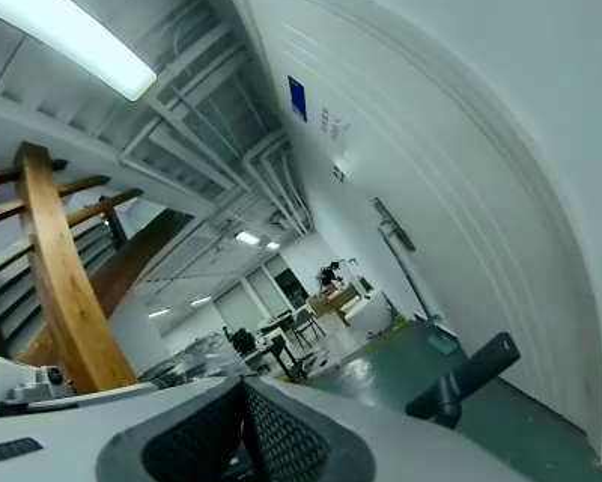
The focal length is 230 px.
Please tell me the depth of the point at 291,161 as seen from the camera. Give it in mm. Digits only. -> 2920
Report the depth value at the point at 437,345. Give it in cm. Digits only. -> 159.2
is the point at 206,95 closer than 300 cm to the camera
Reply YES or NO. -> YES
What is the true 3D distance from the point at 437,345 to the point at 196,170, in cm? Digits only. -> 277.5
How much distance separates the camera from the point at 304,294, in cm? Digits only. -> 466.5
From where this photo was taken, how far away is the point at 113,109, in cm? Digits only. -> 109.8
